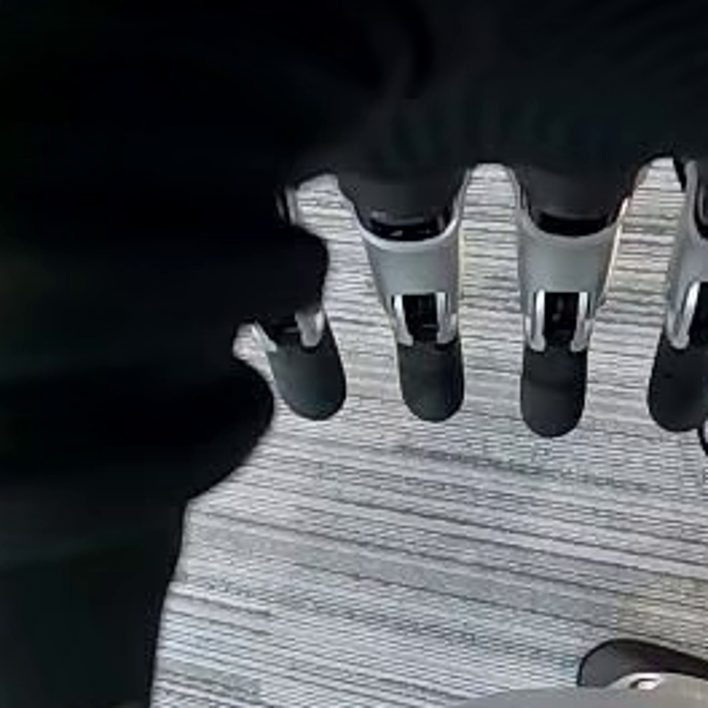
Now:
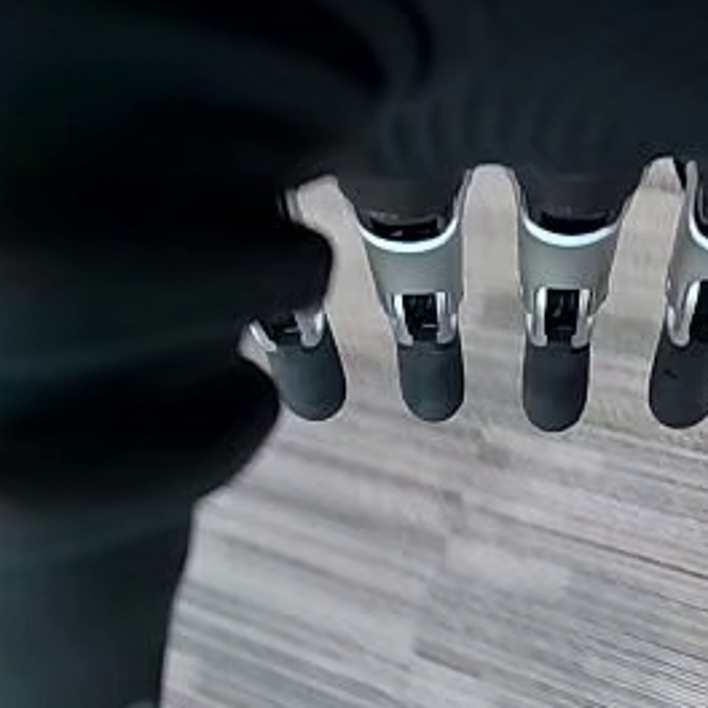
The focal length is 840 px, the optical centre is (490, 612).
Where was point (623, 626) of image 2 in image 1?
hidden
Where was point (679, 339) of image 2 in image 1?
on the gripper
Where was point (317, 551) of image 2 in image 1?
hidden
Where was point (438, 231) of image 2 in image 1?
on the gripper
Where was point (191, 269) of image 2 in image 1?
on the gripper
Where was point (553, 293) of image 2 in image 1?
on the gripper
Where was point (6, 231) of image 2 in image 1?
on the gripper
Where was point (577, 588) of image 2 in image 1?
hidden
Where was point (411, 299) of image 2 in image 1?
on the gripper
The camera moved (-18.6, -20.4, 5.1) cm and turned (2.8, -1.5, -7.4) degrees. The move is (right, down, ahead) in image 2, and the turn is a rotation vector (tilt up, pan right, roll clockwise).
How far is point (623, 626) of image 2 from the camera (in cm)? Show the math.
In image 1: hidden, so can't triangulate
Depth ≈ 58.6 cm
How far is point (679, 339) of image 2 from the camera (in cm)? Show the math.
In image 1: it moves with the camera, so can't triangulate
Depth ≈ 15.8 cm
